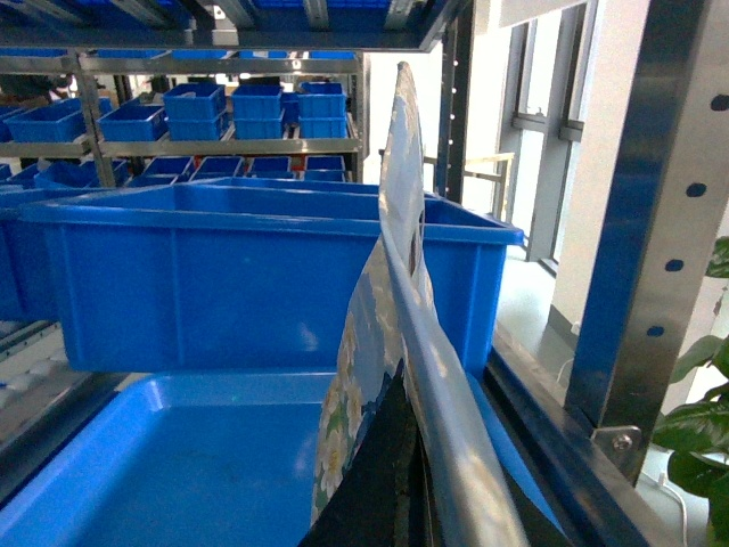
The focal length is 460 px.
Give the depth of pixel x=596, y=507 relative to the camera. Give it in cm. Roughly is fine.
That's 30 centimetres.
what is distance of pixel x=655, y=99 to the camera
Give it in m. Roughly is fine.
That's 0.30 metres.
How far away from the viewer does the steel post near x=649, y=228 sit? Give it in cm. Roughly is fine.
30 centimetres from the camera.
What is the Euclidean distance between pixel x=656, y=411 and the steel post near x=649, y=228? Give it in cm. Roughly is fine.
Looks like 15 centimetres.
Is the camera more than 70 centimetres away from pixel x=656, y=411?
No
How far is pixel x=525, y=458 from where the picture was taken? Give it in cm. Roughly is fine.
It's about 38 centimetres away.
